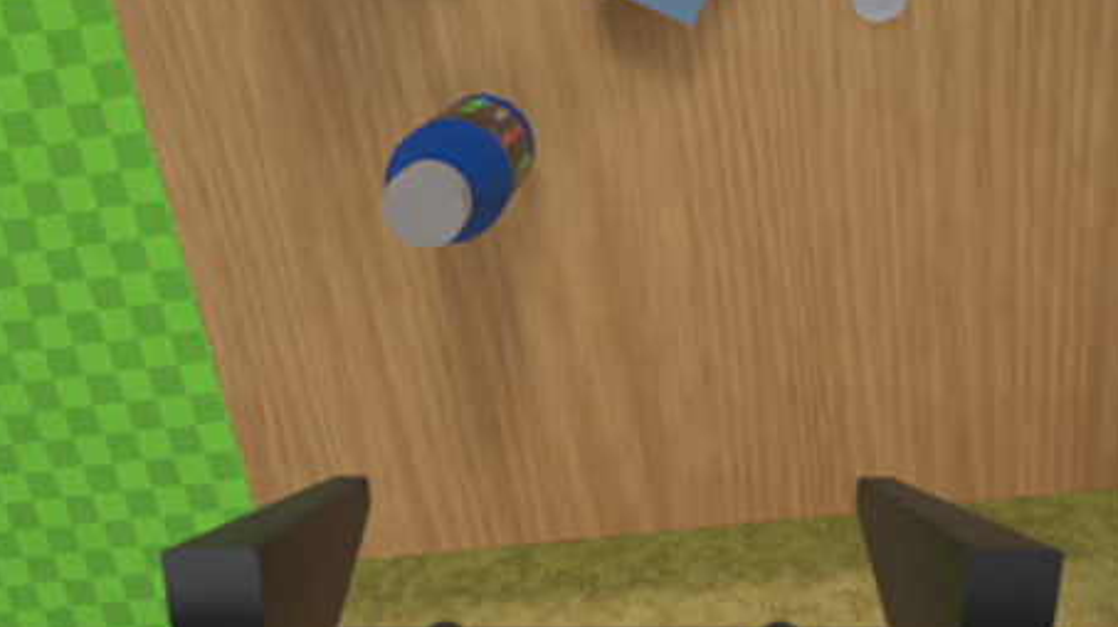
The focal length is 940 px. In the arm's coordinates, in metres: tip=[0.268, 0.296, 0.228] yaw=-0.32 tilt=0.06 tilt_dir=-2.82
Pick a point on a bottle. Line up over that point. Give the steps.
Bottle: pixel (457, 171)
Where the gripper would land: (646, 130)
Gap right in the picture ≈ -0.069 m
Gap up in the picture ≈ 0.002 m
Picture right, in the arm's axes = (cos(yaw), sin(yaw)) = (cos(-0.32), sin(-0.32)) = (0.949, -0.315)
Picture up, in the arm's axes = (-sin(yaw), cos(yaw)) = (0.315, 0.949)
Move = gap right × picture right + gap up × picture up = -0.069 × (0.949, -0.315) + 0.002 × (0.315, 0.949) = (-0.065, 0.024) m
Target = tip + move = (0.268, 0.296) + (-0.065, 0.024) = (0.203, 0.320) m
Length of the move = √((-0.065)² + 0.024²) = 0.069 m
Lined up before moving (within 0.02 m)? 0.069 ≥ 0.02, so no
